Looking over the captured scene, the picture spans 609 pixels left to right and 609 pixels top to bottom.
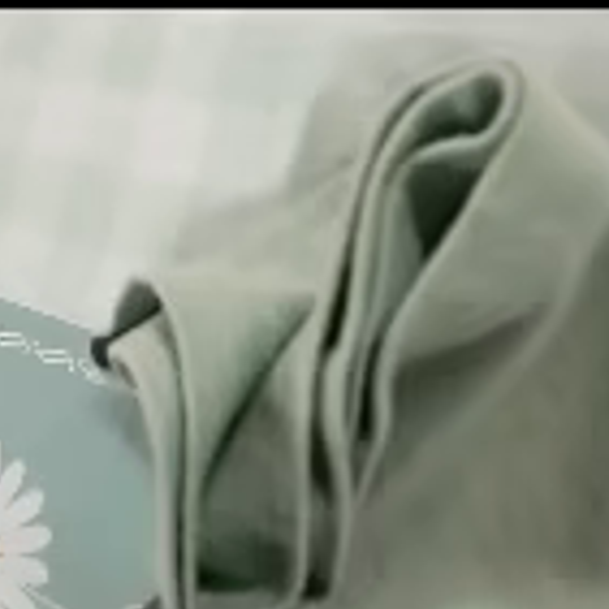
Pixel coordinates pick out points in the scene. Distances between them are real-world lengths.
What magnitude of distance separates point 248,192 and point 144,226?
6.0 cm

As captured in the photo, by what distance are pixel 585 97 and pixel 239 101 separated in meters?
0.16

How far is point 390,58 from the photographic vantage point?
0.44m

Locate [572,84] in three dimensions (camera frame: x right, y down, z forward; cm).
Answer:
(9.8, -8.0, 39.7)

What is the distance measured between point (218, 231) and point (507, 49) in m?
0.14

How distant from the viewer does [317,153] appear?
1.463 ft

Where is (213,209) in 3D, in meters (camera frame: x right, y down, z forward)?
(-0.043, -0.044, 0.470)

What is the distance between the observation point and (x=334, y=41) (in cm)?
45.5

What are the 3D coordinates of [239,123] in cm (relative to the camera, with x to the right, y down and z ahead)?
(-3.1, -8.4, 47.2)

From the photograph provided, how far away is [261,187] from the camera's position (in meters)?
0.46

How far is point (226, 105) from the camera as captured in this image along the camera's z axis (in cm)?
47.8

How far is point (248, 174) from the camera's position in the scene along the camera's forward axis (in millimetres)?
465

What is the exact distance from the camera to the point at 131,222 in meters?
0.49

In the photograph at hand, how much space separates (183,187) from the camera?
0.48 metres

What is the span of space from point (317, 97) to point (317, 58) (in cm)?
1.8

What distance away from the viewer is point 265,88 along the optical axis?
0.47 metres
